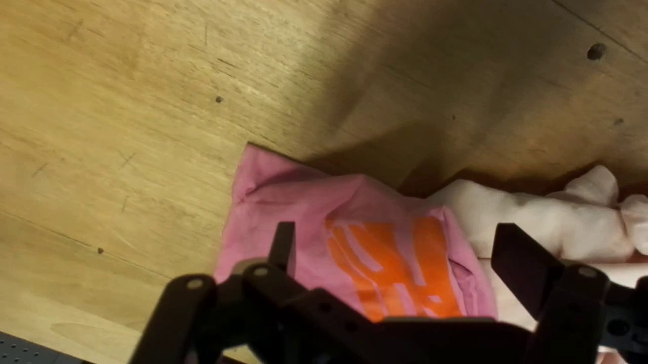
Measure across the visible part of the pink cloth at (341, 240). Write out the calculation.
Physical span ≈ 16.5 cm
Opposite edges: (230, 212), (484, 276)
Apparent span = √((484 - 230)² + (276 - 212)²) = 262 px
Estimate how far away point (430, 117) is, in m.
0.24
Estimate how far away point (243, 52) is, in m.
0.23
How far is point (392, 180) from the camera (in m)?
0.26
